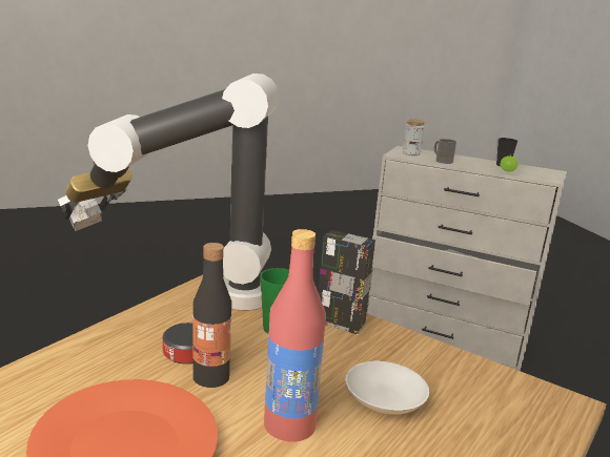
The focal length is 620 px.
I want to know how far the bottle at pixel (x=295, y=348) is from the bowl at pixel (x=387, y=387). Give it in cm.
Close to 26.0 cm.
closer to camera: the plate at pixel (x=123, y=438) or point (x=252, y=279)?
It looks like the plate at pixel (x=123, y=438) is nearer.
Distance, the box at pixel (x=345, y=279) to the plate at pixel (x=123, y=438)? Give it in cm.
They're about 48.5 cm apart.
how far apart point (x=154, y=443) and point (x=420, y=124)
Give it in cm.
About 209.8 cm.
